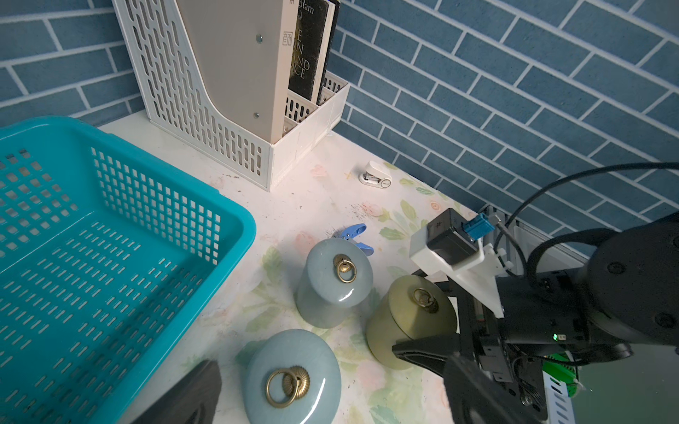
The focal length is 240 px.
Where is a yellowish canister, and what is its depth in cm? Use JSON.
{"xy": [413, 314], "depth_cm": 25.6}
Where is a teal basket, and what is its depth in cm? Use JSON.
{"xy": [123, 240], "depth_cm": 30.9}
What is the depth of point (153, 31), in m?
0.319
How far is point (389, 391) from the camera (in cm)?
29.3
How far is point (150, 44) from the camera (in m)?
0.334
